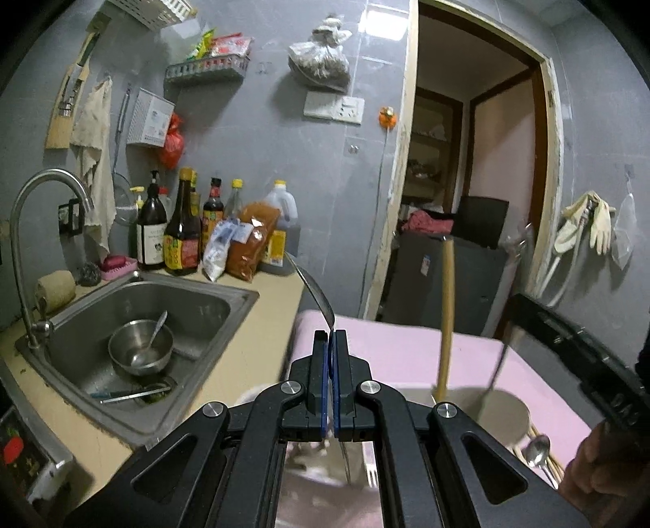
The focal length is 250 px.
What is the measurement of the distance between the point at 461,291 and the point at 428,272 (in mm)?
218

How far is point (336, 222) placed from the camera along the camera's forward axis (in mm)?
723

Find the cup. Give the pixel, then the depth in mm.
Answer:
(504, 410), 133 mm

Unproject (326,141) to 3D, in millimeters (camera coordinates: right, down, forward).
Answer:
(1, -381, 650)

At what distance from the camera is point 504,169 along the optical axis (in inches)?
46.21

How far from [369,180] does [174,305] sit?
2.043 feet

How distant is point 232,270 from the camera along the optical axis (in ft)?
1.96

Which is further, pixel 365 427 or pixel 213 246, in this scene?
pixel 213 246

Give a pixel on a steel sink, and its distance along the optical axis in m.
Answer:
(228,301), 0.482 m

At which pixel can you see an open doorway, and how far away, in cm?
(475,183), 154.0 cm

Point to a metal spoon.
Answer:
(315, 286)

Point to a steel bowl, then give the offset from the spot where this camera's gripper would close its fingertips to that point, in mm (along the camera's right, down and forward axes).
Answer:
[140, 345], offset (-433, 133, 315)

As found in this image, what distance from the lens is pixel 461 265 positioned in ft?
3.71

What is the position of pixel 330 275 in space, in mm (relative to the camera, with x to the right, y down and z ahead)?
(12, 4, 772)

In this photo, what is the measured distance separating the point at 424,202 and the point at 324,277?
1530 mm

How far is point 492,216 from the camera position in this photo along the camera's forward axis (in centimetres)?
118.1

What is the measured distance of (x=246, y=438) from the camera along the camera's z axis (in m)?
0.06

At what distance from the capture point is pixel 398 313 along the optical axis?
150.7 cm

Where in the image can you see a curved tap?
(51, 174)

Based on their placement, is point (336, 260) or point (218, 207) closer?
point (218, 207)

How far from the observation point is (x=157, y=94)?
0.47 metres

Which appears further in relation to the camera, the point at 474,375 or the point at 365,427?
the point at 474,375

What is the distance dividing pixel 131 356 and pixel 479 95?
2.49 metres
